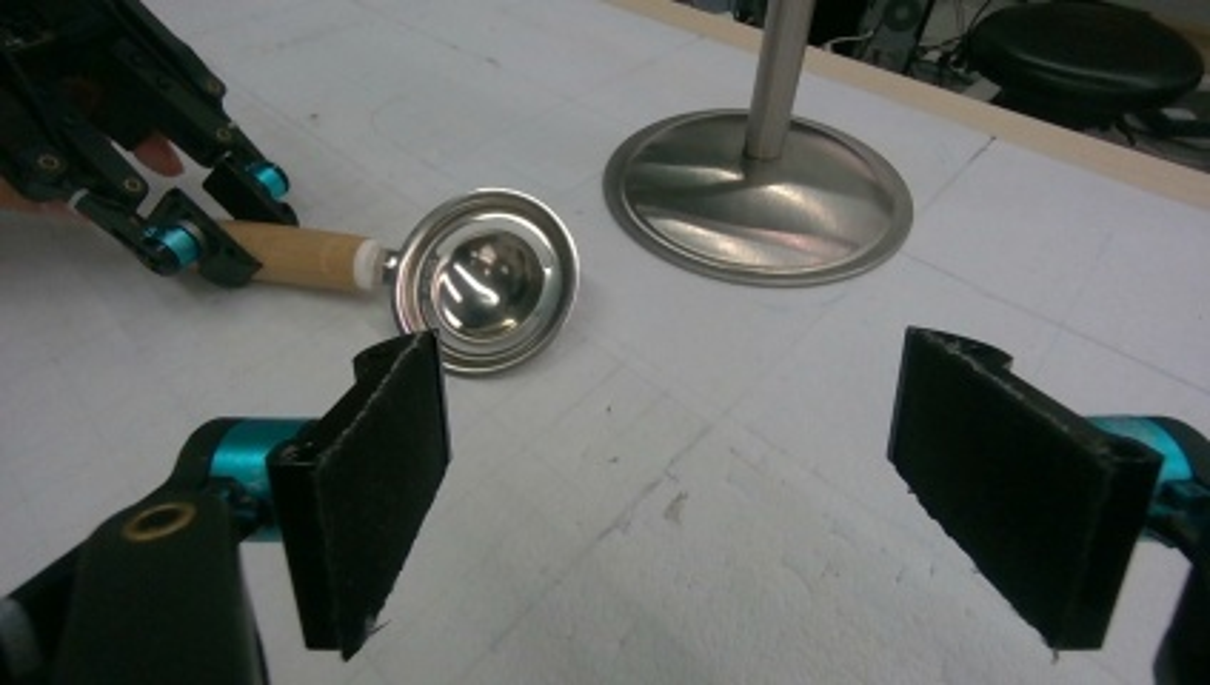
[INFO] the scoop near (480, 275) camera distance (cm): 24.0
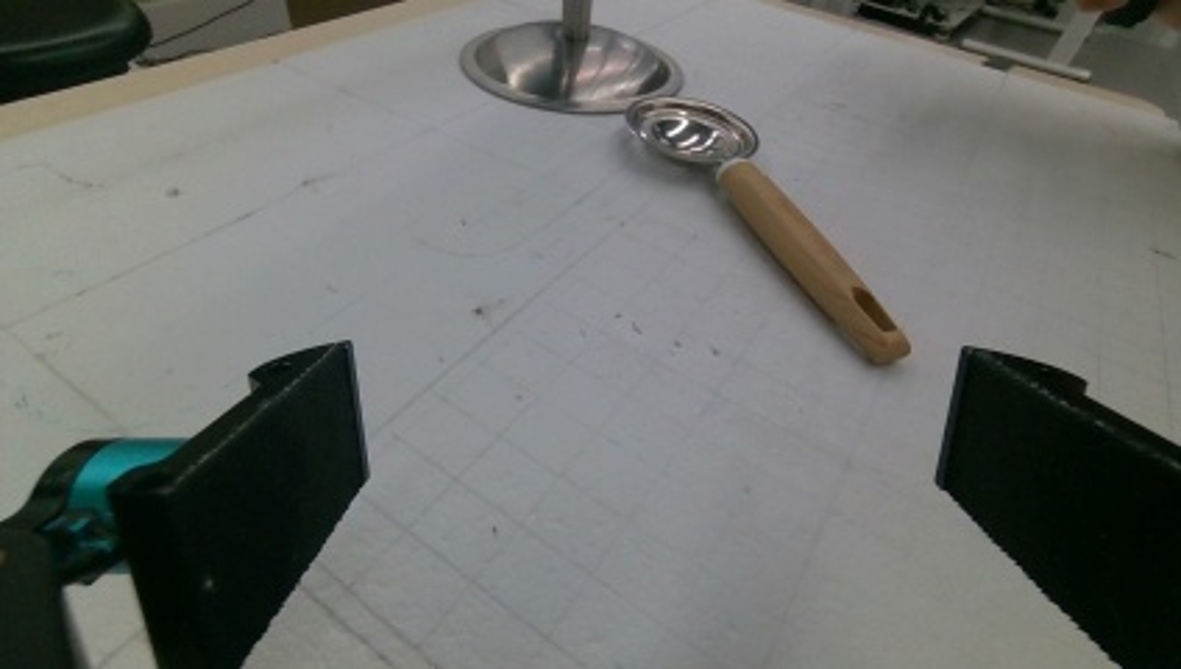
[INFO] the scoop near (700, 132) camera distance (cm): 34.0
